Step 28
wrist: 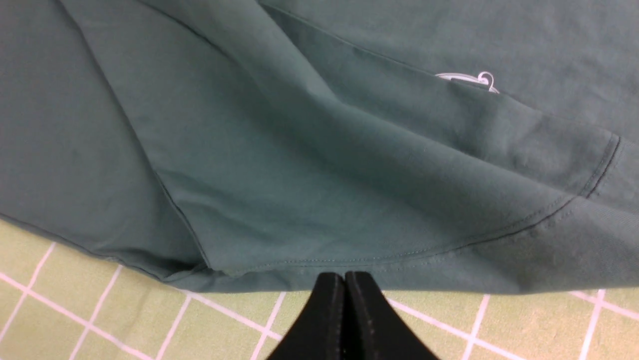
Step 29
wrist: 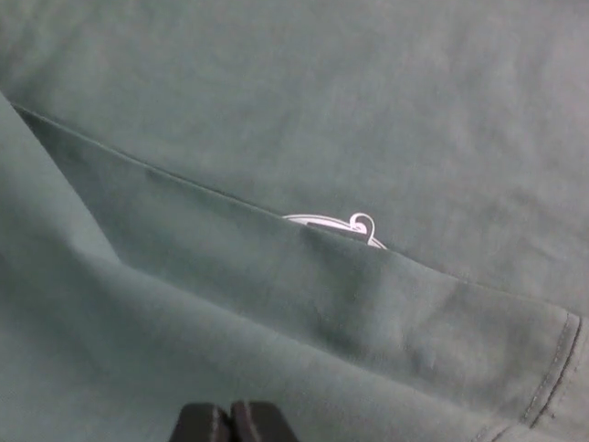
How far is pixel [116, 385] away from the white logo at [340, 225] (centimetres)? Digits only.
9.4
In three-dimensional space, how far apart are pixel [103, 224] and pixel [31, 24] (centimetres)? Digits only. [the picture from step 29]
10.0
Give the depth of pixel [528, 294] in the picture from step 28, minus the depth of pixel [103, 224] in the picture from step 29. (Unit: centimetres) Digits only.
-6.0
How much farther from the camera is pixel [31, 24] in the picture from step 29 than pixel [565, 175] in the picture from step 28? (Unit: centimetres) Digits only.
9.4
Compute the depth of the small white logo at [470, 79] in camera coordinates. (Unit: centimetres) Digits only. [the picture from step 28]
25.9
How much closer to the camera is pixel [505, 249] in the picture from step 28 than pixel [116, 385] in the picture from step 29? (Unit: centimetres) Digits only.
3.4
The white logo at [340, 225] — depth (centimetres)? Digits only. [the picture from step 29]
28.9
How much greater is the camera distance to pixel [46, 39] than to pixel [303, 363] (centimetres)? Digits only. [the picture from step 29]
6.1
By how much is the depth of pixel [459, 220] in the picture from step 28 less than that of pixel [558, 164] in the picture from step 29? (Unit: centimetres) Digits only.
6.6
